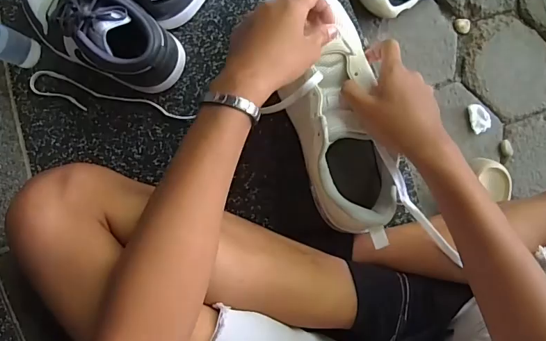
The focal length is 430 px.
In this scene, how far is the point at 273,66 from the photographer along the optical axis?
0.37 metres

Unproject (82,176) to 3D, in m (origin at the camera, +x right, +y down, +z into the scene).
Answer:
(-0.175, 0.004, 0.367)

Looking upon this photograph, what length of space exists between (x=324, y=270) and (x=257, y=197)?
150mm

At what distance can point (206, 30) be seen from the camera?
540 mm

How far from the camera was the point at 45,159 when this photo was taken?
1.787ft

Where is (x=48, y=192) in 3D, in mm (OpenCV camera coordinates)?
(-203, 18, 349)

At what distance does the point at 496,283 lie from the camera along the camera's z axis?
12.96 inches

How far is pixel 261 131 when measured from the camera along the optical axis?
543 millimetres

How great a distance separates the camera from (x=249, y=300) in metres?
0.39

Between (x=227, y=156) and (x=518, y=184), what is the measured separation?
0.59 m

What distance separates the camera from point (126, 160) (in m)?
0.54

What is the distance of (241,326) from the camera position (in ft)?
1.27

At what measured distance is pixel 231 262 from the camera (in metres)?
0.38

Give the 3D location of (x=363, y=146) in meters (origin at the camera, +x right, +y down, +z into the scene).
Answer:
(0.109, -0.030, 0.513)
